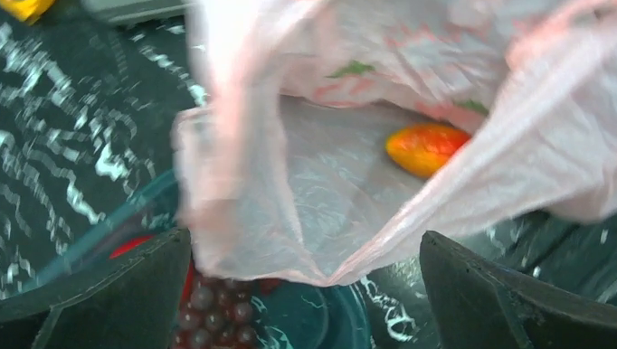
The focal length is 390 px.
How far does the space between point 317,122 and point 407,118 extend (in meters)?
0.10

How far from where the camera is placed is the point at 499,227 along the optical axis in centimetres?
40.1

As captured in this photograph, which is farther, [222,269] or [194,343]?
[194,343]

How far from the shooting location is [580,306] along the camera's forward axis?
3.04 inches

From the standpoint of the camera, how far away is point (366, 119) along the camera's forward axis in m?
0.42

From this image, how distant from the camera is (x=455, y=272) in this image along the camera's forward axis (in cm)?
11.4

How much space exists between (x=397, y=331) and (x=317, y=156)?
0.654ft

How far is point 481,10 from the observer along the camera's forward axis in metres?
0.27

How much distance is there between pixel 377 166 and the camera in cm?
41.5

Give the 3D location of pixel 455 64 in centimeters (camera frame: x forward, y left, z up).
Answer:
(30.2, -11.3, 8.4)

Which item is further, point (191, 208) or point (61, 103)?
point (61, 103)

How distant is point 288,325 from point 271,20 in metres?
0.32

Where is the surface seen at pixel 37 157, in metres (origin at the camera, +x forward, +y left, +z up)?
(0.434, 0.303, 0.019)

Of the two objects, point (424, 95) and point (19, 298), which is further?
point (424, 95)

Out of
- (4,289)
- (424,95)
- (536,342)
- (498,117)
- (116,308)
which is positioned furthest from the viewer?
(4,289)

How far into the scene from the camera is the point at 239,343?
358 millimetres

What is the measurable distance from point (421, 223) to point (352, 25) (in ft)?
0.44

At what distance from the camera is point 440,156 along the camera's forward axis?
36.3 cm

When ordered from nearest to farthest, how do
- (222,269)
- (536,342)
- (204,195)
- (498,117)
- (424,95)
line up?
(536,342), (204,195), (222,269), (498,117), (424,95)

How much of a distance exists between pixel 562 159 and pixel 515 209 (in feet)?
0.16

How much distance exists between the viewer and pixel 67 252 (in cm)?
33.6

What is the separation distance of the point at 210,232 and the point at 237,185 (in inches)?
1.45

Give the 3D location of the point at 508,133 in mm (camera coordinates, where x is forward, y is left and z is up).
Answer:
(259, -133, 27)
